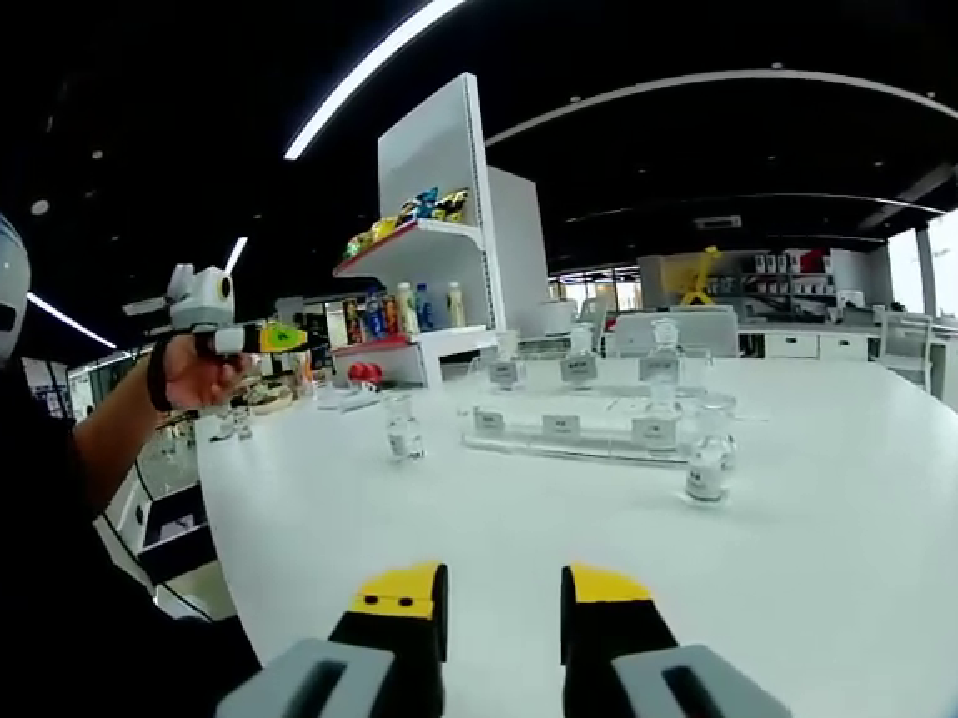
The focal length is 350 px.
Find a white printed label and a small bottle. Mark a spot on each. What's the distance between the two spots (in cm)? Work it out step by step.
White printed label: pixel (563, 428), depth ≈ 42.2 cm
Small bottle: pixel (404, 430), depth ≈ 45.7 cm
Difference across the image ≈ 20.8 cm
Depth difference = 45.7 - 42.2 = 3.5 cm
Distance = √(difference across the image² + depth difference²) = √(20.8² + 3.5²) = 21.1 cm
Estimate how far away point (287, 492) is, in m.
0.387
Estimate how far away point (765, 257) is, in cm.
406.4
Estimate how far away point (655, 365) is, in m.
0.389
